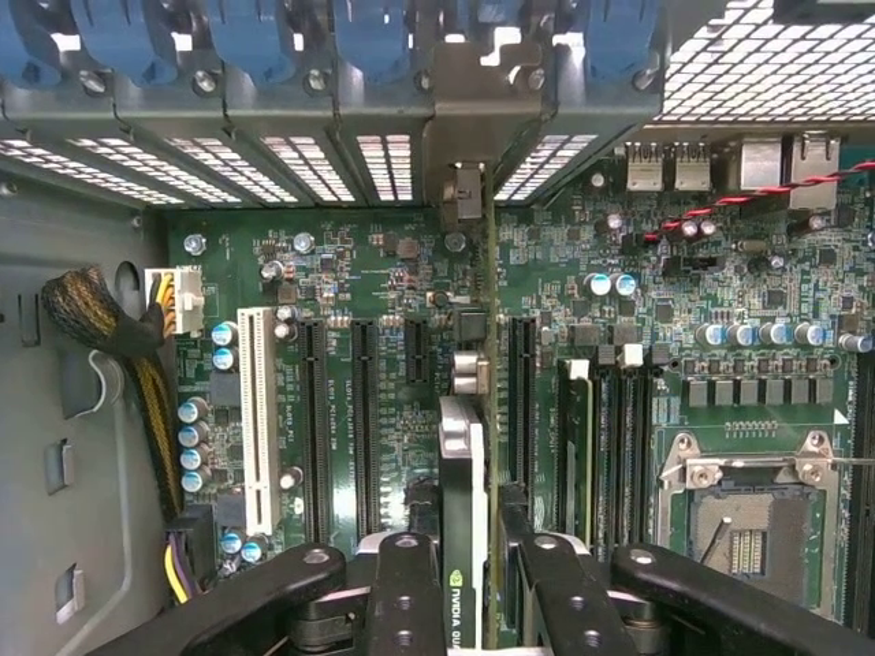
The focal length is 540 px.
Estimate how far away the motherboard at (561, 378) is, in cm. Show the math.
Actual span ≈ 27.5 cm
Edge pixels: (177, 353), (856, 398)
Apparent span = sqrt((856 - 177)^2 + (398 - 353)^2) = 680 px
Distance = focal length * actual span / apparent span = 540 * 27.5 / 680 = 21.8 cm
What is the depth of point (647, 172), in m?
0.194
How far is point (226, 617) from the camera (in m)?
0.082
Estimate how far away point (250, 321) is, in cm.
19.7
